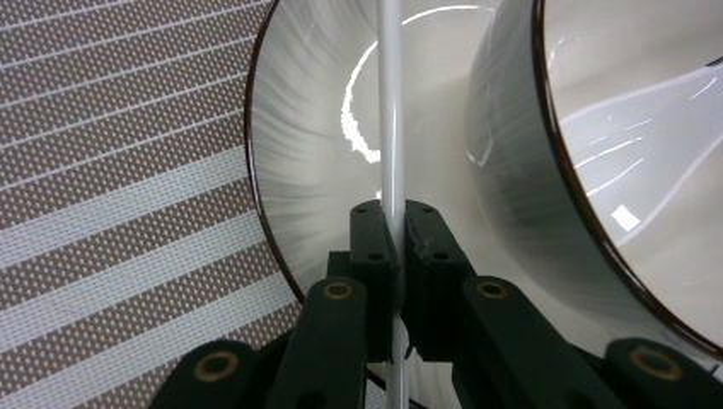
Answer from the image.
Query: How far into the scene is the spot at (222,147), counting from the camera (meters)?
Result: 0.127
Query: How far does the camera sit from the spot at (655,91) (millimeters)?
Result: 108
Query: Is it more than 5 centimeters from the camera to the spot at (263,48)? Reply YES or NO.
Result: YES
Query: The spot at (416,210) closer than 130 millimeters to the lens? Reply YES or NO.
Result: YES
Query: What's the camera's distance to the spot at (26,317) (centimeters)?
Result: 10.6
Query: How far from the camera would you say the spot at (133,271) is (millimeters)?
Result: 114
